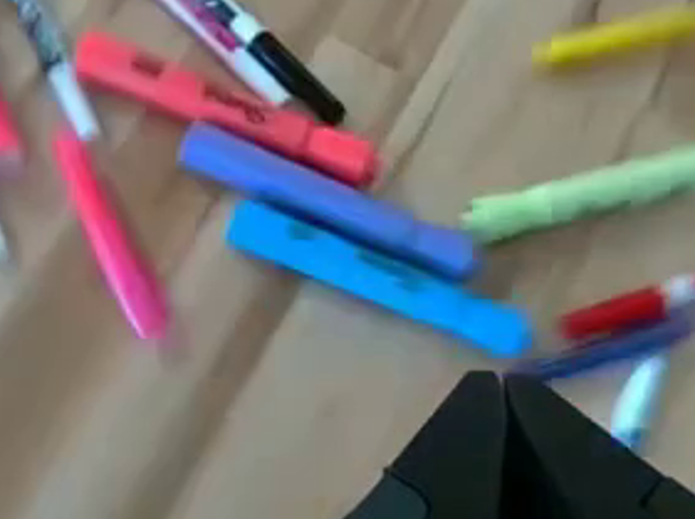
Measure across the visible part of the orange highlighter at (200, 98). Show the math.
Real size ≈ 12.1 cm
Edges: (77, 51), (377, 167)
Apparent size = √((377 - 77)² + (167 - 51)²) = 322 px
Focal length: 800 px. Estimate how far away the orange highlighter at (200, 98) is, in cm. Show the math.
Depth = focal length · real size / apparent size = 800 · 12.1 / 322 = 30.1 cm
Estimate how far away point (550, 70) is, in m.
0.35
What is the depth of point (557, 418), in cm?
9.0
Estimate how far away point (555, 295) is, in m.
0.33
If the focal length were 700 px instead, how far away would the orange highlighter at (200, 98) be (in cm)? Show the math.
Depth = focal length · real size / apparent size = 700 · 12.1 / 322 = 26.3 cm
